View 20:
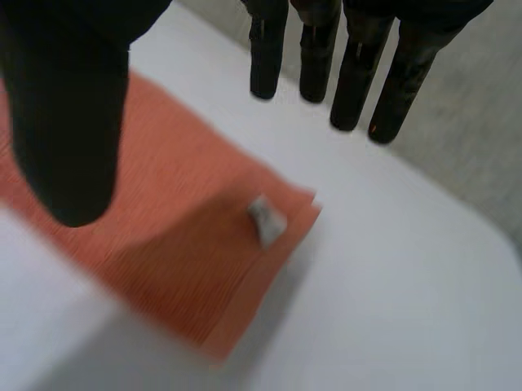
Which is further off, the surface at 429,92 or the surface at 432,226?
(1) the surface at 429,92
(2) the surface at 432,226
(1)
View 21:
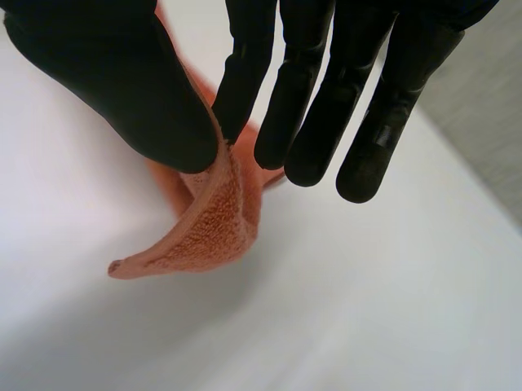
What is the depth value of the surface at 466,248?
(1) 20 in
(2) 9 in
(1)
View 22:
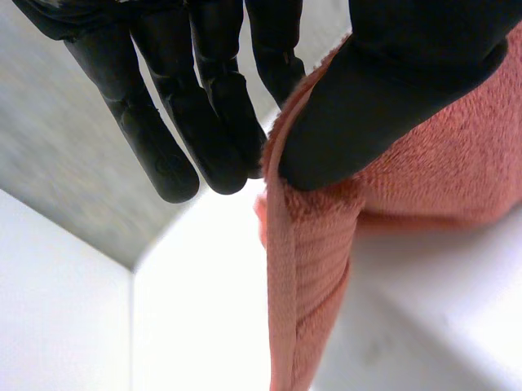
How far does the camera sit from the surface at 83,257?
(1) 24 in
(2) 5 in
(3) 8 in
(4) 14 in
(1)
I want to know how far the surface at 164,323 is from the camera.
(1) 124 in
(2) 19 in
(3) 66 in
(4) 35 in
(2)
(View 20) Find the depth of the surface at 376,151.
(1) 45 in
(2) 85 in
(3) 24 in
(3)
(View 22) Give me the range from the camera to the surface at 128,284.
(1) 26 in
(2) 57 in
(1)
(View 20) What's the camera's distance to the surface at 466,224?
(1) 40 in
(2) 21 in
(2)
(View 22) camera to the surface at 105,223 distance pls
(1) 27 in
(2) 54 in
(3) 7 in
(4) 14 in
(1)
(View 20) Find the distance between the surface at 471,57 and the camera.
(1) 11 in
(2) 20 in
(2)
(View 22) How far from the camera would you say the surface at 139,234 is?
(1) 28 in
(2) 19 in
(1)
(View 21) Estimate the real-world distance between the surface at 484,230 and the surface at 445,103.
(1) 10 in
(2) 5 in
(1)
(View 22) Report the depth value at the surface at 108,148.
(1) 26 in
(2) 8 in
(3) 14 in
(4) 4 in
(1)
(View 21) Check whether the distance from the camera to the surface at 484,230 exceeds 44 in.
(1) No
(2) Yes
(1)
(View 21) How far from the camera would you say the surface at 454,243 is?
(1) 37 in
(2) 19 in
(2)
